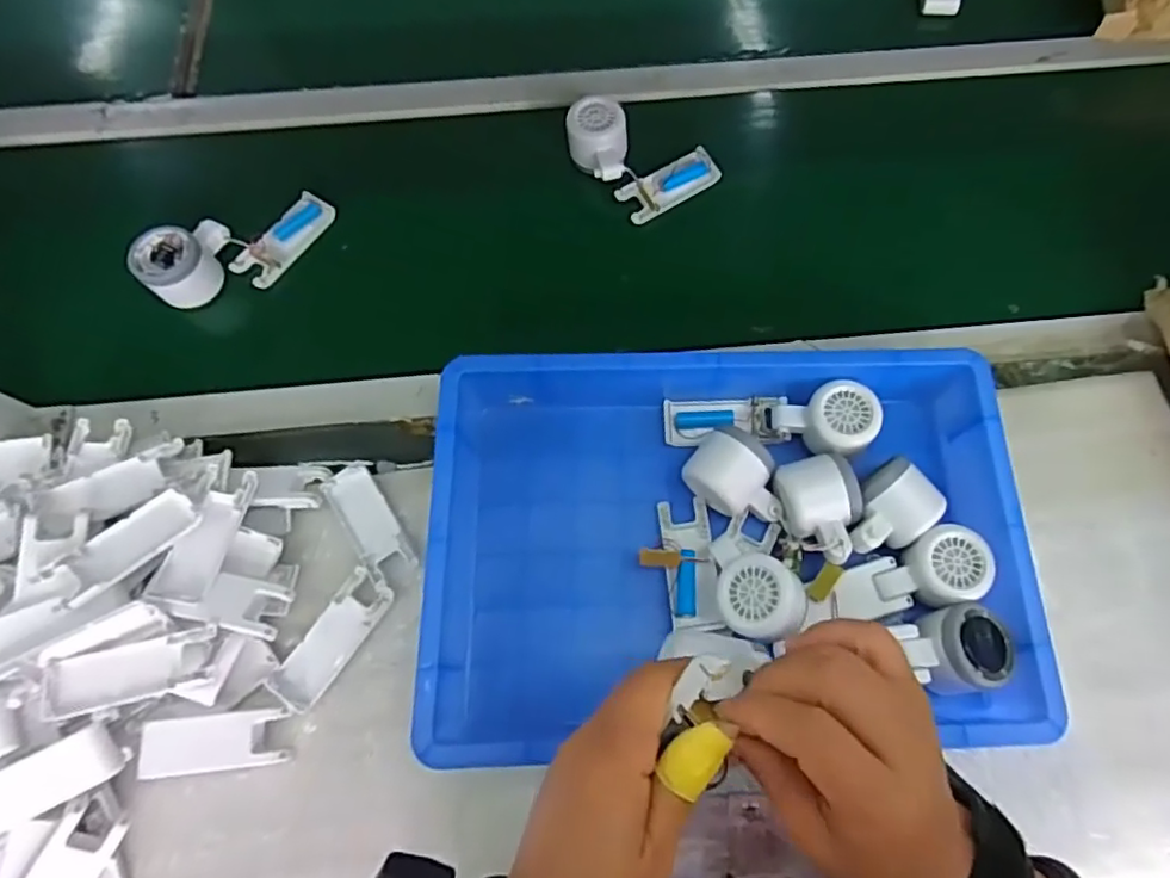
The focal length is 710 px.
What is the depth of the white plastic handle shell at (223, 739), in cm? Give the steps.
Edge pixels: (136, 773), (289, 755)
Actual span ≈ 11.2 cm
Apparent span = √((289 - 136)² + (773 - 755)²) = 154 px
Depth = focal length × actual span / apparent span = 710 × 11.2 / 154 = 51.6 cm
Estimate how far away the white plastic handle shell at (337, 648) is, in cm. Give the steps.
Edge pixels: (382, 577), (283, 703)
Actual span ≈ 12.3 cm
Apparent span = √((382 - 283)² + (703 - 577)²) = 160 px
Depth = focal length × actual span / apparent span = 710 × 12.3 / 160 = 54.6 cm
